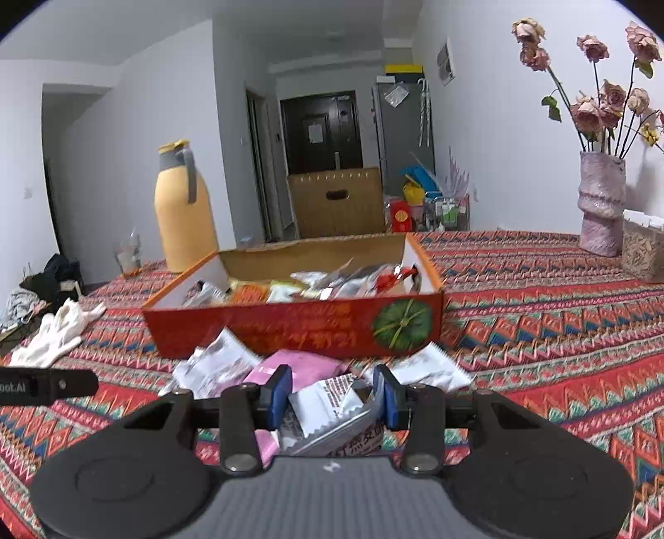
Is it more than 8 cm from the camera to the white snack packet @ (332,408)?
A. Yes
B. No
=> A
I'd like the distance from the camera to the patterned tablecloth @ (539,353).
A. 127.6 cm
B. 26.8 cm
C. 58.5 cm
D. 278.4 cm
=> B
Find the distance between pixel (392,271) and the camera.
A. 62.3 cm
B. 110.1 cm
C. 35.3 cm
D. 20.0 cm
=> C
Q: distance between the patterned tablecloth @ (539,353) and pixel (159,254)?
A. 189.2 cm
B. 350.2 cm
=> B
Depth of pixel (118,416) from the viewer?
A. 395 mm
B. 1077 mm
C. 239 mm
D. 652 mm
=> C
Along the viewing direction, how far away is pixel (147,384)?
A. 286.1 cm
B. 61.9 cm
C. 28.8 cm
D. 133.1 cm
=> C
